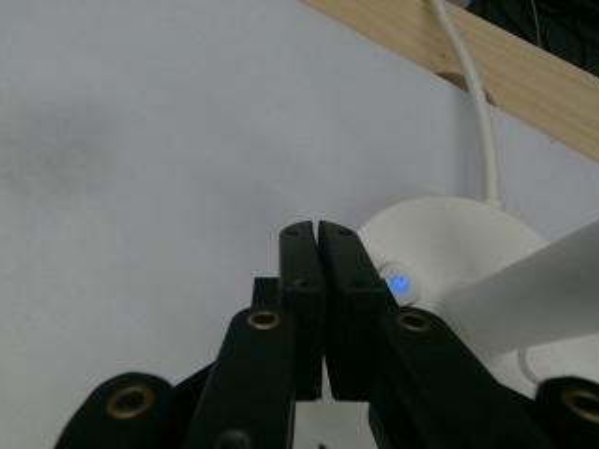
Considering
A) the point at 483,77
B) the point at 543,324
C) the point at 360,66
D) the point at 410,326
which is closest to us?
the point at 410,326

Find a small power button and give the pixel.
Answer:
(399, 285)

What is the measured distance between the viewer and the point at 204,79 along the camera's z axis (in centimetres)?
21.0

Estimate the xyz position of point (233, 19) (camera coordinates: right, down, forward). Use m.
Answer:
(-0.038, -0.118, 0.231)

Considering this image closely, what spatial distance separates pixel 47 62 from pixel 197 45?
0.254 ft

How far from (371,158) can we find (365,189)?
19 mm

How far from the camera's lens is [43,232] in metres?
0.164

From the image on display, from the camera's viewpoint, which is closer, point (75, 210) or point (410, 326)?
point (410, 326)

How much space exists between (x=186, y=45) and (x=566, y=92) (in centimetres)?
23.6

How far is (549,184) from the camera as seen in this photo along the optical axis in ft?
0.699

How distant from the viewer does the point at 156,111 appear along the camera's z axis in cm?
19.7

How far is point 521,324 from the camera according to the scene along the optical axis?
118 mm

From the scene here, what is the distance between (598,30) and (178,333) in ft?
4.393

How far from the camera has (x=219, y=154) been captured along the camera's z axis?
0.192 meters

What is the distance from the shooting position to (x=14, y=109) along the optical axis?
186 millimetres

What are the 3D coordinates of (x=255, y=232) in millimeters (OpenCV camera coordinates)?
(-20, 4, 178)

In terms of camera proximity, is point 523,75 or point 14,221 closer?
point 14,221

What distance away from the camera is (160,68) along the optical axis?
0.208 meters

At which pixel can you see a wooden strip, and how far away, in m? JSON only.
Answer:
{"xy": [532, 85], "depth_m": 0.267}
